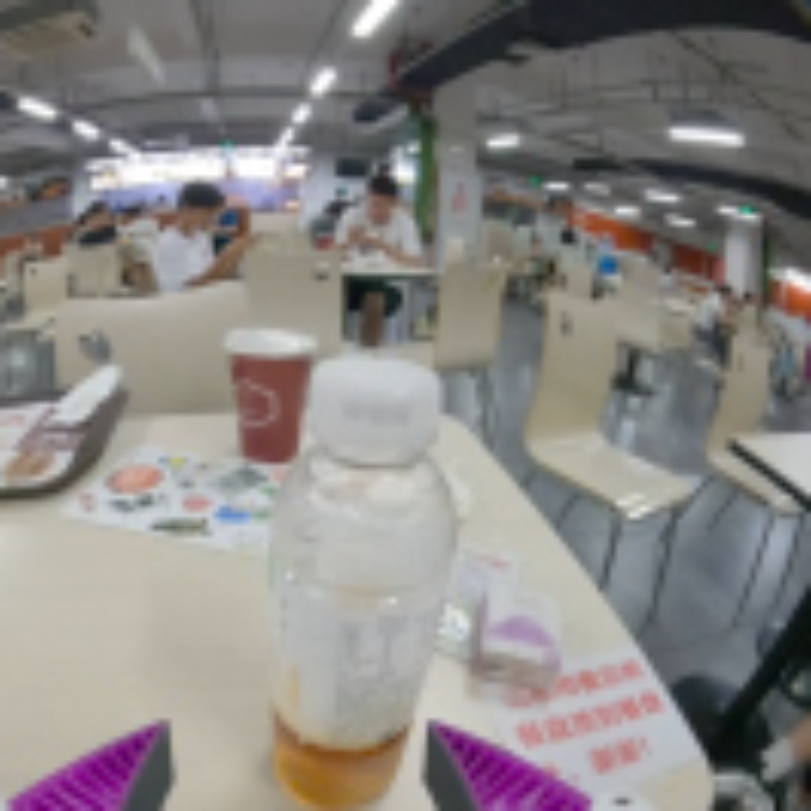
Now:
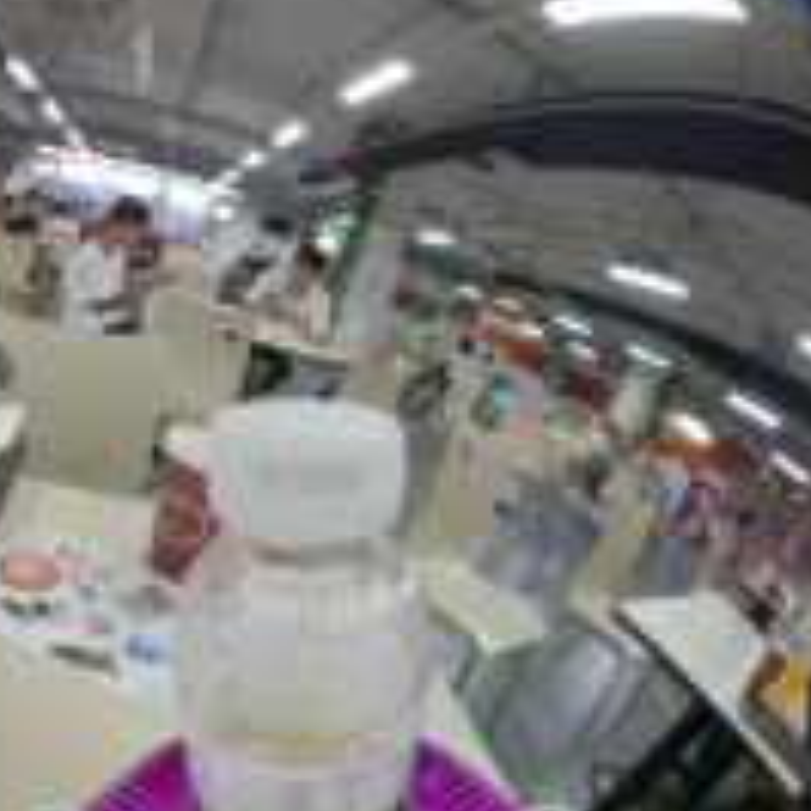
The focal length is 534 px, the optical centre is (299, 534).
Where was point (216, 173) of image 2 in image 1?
[273, 137]
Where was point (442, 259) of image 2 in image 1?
[517, 160]
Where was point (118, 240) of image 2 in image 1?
[194, 222]
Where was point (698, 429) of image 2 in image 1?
[806, 282]
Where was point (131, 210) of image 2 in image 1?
[199, 193]
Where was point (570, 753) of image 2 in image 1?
[736, 621]
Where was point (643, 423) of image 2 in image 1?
[754, 282]
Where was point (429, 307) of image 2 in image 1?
[526, 209]
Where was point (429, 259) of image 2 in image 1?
[506, 162]
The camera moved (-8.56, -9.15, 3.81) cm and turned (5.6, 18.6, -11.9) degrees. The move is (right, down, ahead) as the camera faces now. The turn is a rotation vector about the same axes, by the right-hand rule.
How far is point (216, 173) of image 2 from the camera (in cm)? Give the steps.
Same point in image 1: (273, 137)
Lens distortion: too large to triangulate
Depth by eye ≈ 672.5 cm
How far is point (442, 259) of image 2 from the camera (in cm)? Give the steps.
Same point in image 1: (517, 160)
Lens distortion: too large to triangulate
Depth by eye ≈ 746.0 cm
